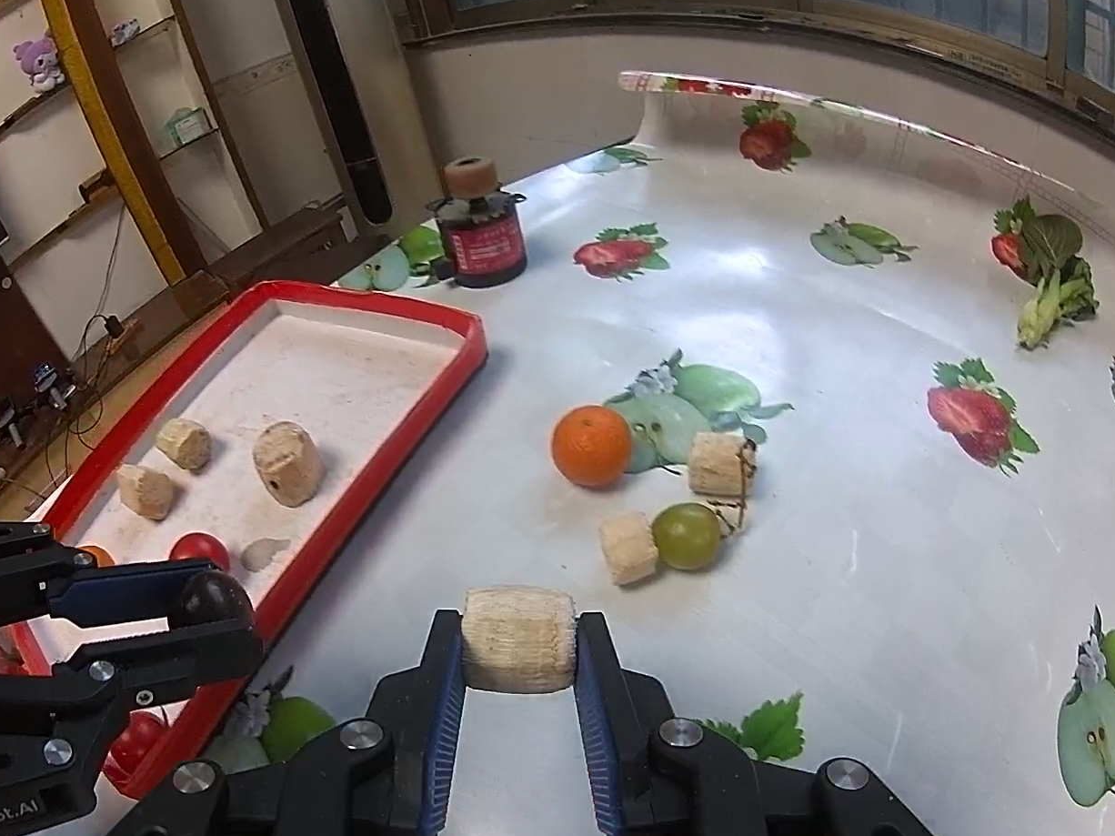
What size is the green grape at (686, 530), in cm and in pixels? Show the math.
Actual size ~ 2.5 cm
Edge pixels: (686, 503), (686, 569)
Size in pixels = 569 - 503 = 66 px
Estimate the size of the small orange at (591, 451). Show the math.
Actual size ~ 3.5 cm
Edge pixels: (591, 405), (591, 487)
Size in pixels = 487 - 405 = 82 px
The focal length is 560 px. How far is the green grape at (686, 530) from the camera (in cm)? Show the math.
Depth = focal length * actual size / size in pixels = 560 * 2.5 / 66 = 21.2 cm
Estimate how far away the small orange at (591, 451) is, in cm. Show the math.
Depth = focal length * actual size / size in pixels = 560 * 3.5 / 82 = 23.9 cm
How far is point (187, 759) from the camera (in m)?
0.184
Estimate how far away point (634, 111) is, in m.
1.279
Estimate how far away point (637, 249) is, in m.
0.384
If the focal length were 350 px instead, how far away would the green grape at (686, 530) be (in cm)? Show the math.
Depth = focal length * actual size / size in pixels = 350 * 2.5 / 66 = 13.3 cm
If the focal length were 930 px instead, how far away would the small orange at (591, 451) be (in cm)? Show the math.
Depth = focal length * actual size / size in pixels = 930 * 3.5 / 82 = 39.7 cm
